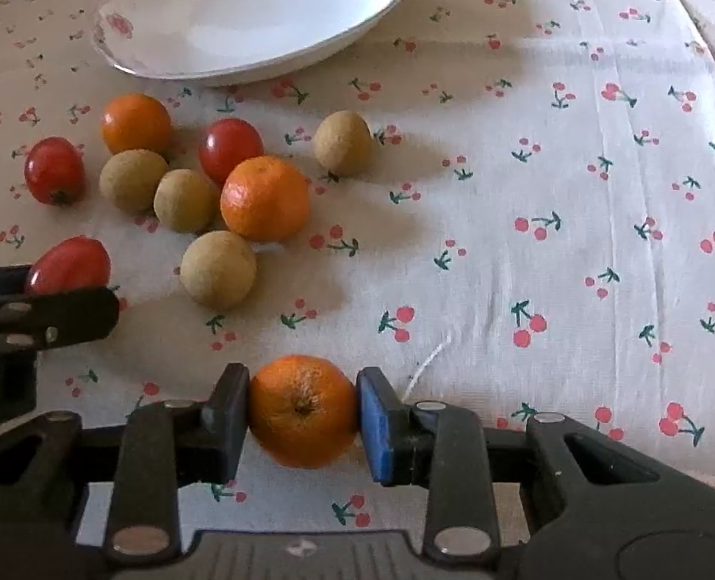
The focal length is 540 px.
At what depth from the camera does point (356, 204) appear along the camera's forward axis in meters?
0.22

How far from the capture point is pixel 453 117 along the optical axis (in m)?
0.24

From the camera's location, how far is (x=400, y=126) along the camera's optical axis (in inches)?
9.37

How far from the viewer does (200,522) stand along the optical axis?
0.17 metres

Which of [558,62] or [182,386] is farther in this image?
[558,62]

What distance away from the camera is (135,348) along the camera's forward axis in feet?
0.66

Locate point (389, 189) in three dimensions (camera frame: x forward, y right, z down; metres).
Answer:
(0.225, 0.013, -0.041)

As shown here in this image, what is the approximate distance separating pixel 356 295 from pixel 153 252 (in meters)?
0.09

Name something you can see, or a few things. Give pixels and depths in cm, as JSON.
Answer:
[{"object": "orange", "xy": [305, 410], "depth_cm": 13.2}]

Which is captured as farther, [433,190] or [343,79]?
[343,79]

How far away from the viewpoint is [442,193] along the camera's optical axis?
0.724 ft

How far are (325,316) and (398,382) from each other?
3.7 centimetres

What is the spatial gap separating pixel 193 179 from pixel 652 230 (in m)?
0.19

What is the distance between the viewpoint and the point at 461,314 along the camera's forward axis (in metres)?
0.20

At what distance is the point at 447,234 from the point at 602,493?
0.15m

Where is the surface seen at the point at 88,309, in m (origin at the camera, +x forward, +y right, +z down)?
(0.172, -0.092, 0.008)

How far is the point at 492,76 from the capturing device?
24.9cm

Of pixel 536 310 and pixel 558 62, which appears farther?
pixel 558 62
